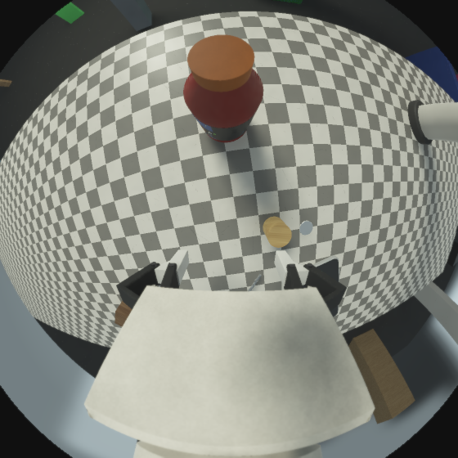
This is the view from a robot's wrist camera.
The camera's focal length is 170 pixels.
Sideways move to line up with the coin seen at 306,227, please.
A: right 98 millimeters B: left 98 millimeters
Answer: A
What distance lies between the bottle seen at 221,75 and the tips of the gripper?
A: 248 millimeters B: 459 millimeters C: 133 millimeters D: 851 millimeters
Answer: C
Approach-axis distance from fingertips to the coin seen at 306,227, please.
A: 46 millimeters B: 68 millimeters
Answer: B
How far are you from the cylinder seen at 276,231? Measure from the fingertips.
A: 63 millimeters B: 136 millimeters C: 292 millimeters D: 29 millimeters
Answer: A
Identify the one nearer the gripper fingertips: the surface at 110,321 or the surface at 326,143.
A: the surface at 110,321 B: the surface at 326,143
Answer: B
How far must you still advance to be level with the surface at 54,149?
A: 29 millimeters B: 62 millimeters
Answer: B
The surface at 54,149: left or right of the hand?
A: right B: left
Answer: B
